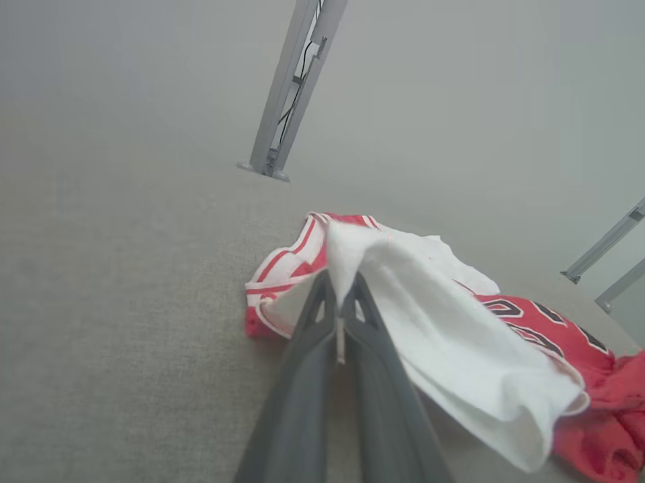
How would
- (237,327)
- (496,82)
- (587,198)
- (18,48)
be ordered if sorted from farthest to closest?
(587,198), (496,82), (18,48), (237,327)

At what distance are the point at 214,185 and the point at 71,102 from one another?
44.1 cm

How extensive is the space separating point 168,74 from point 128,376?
560 mm

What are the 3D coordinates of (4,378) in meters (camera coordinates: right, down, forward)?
(-0.133, 0.057, 0.137)

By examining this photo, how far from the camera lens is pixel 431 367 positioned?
0.120m

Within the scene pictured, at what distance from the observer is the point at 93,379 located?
0.491 ft

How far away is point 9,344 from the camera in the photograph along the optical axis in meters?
0.147

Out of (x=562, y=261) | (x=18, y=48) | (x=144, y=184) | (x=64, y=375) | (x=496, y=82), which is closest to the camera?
(x=64, y=375)

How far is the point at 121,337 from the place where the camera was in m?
0.169

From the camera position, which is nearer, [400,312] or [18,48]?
[400,312]

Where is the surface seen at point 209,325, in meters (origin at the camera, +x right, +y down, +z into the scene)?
(-0.065, 0.048, 0.192)

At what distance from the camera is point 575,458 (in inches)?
7.69

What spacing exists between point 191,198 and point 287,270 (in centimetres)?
11.3

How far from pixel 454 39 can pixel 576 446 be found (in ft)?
2.097

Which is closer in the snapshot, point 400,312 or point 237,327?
point 400,312

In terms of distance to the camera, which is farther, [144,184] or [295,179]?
[295,179]

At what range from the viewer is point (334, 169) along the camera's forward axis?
2.371 ft

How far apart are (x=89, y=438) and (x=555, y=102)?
2.887 feet

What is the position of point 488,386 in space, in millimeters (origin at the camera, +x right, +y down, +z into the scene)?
(67, 59, 125)

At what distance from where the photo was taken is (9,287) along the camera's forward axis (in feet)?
0.549

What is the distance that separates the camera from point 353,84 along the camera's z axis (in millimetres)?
621

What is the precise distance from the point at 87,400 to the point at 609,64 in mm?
944

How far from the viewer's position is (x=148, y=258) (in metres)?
0.216
